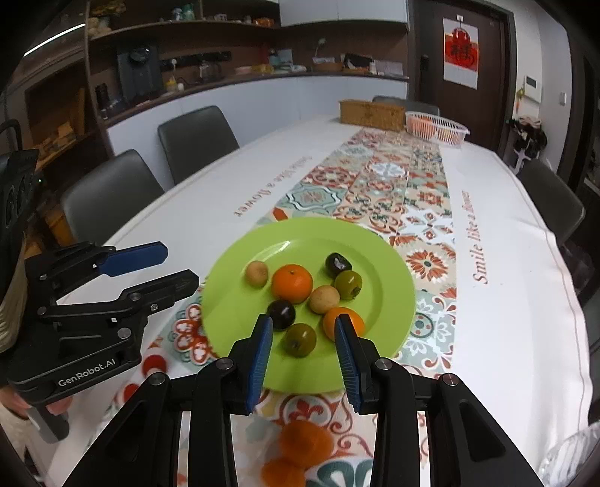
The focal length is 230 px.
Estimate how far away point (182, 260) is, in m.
0.298
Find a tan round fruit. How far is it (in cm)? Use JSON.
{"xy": [257, 274], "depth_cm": 23.9}
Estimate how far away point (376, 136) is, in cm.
67.9
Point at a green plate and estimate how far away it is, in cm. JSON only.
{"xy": [233, 311], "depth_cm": 22.2}
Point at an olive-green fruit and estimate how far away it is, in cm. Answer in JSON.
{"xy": [299, 339], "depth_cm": 17.9}
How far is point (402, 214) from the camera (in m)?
0.342
